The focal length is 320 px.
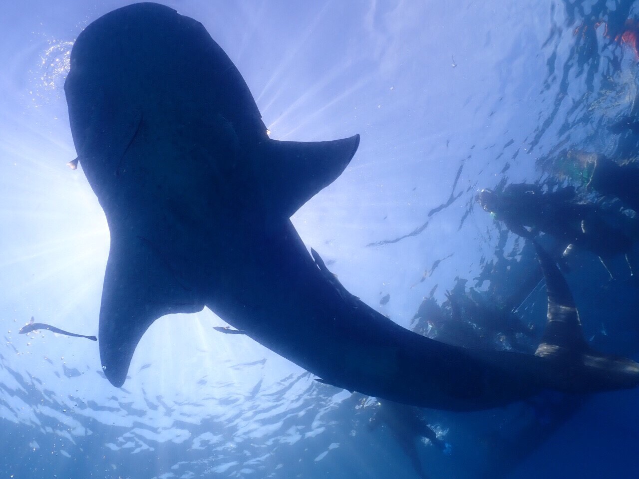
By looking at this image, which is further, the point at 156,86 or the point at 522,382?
the point at 522,382

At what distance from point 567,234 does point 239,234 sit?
626 inches

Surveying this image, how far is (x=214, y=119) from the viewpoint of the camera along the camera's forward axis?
2.91 metres

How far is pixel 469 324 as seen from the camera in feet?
51.7

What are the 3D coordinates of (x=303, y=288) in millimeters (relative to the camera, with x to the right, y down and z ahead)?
(-197, 591, 3928)

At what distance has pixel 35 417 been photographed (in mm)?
18984

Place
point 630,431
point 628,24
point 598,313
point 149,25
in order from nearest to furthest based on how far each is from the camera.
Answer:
point 149,25, point 628,24, point 598,313, point 630,431

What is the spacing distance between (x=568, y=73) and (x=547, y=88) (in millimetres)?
772

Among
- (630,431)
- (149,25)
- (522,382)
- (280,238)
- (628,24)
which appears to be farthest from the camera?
(630,431)

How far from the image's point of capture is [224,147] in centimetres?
306

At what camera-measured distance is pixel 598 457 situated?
26625 mm

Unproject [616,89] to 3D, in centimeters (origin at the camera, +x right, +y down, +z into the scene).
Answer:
(1080, -547, 1177)

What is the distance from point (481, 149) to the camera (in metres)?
12.0

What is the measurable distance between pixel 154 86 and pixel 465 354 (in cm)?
508

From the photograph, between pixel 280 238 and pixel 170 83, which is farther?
pixel 280 238

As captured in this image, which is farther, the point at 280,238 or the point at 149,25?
the point at 280,238

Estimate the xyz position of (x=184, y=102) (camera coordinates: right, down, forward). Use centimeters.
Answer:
(-117, -118, 279)

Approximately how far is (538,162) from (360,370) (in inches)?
517

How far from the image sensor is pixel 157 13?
251cm

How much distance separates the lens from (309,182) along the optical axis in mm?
3512

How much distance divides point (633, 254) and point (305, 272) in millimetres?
17520

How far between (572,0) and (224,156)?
1295cm

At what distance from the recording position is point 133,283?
145 inches
